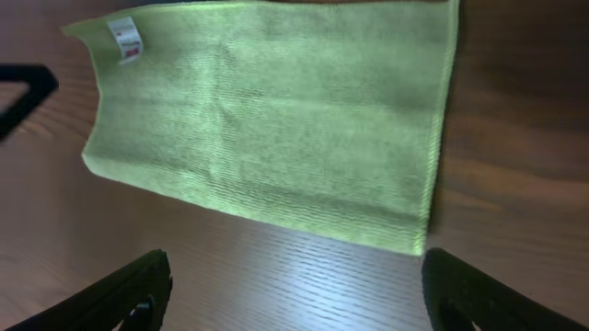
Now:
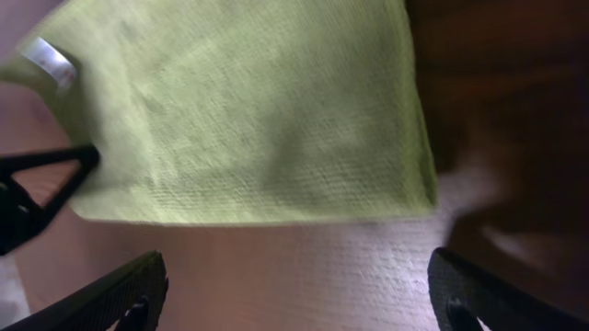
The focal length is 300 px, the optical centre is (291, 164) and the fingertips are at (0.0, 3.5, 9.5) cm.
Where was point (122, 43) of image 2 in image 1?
[220, 64]
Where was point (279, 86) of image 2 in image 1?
[347, 155]
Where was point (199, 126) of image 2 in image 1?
[272, 153]
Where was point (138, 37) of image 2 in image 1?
[238, 68]
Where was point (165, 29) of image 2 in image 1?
[266, 75]
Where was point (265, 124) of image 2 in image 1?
[331, 174]
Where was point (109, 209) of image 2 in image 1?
[141, 178]
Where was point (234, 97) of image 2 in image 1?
[311, 147]
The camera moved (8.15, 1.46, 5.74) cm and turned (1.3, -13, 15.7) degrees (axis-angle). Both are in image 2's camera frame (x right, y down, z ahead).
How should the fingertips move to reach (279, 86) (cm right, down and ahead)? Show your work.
Same point in image 1: (347, 155)
Lens distortion: small
Corrected for the turn = (347, 155) rotated by (-1.3, 13, -15.7) degrees = (417, 136)
Parallax in x = 417 − 279 = 138 px
Pixels from centre = 417 − 291 = 126 px
Depth = (focal length × move right − pixels from centre × move ahead) / parallax = (300 × 8.15 − 126 × 5.74) / 138 = (2445 − 723.24) / 138 = 1721.76 / 138 = 12.5 cm
Right of the camera = (x − centre x) × depth / focal length = (279 − 291) × 12.5 / 300 = -0.5 cm
Down from the camera = (y − centre y) × depth / focal length = (86 − 164) × 12.5 / 300 = -3.2 cm
Offset = (right, down, depth) − fingertips = (-0.5, -3.2, 12.5) − (0.0, 3.5, 9.5) = (-0.5, -6.7, 3.0) cm
Between the fingers? no
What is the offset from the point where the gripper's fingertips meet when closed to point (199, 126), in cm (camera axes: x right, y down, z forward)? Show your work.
Same point in image 1: (272, 153)
Lens distortion: small
Corrected for the turn = (272, 153) rotated by (-1.3, 13, -15.7) degrees = (338, 156)
Parallax in x = 338 − 199 = 139 px
Pixels from centre = 338 − 291 = 47 px
Depth = (focal length × move right − pixels from centre × move ahead) / parallax = (300 × 8.15 − 47 × 5.74) / 139 = (2445 − 269.78) / 139 = 2175.22 / 139 = 15.6 cm
Right of the camera = (x − centre x) × depth / focal length = (199 − 291) × 15.6 / 300 = -4.8 cm
Down from the camera = (y − centre y) × depth / focal length = (126 − 164) × 15.6 / 300 = -2.0 cm
Offset = (right, down, depth) − fingertips = (-4.8, -2.0, 15.6) − (0.0, 3.5, 9.5) = (-4.8, -5.5, 6.1) cm
Between the fingers? no
